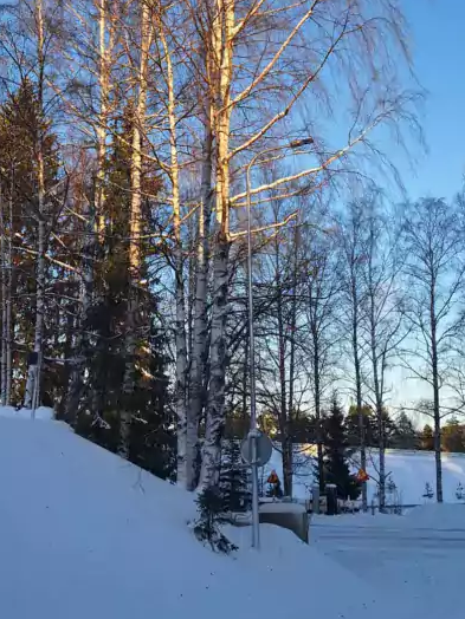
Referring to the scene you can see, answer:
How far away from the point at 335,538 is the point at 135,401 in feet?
28.5

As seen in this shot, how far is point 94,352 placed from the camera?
15608 millimetres

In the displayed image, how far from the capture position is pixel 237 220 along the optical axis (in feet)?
39.4

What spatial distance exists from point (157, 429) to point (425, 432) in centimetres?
4289

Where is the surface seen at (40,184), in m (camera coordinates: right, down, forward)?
(-3.42, -2.22, 14.10)

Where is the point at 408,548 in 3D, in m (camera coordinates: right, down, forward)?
(4.46, 6.01, 21.03)

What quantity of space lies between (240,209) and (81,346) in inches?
187

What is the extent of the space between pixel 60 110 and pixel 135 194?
232 cm

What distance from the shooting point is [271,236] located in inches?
514

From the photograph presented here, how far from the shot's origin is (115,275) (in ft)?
54.9

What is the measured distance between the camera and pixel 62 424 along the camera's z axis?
32.6 feet

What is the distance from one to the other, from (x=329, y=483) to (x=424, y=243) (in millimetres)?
13324

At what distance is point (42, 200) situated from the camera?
564 inches

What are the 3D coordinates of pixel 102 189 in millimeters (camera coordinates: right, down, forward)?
(-2296, -2112, 13928)

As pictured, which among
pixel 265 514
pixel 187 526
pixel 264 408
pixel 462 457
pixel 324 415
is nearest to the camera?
pixel 187 526

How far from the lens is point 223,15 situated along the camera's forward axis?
36.4 ft

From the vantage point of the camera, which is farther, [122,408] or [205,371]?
[122,408]

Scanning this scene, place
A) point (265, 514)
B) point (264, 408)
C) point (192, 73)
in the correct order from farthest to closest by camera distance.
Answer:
point (264, 408) → point (265, 514) → point (192, 73)

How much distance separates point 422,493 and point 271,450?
4770 centimetres

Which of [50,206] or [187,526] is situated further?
[50,206]

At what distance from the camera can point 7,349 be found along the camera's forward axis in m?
14.5

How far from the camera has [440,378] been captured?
35.3 metres

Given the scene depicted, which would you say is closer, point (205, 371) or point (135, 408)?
point (205, 371)
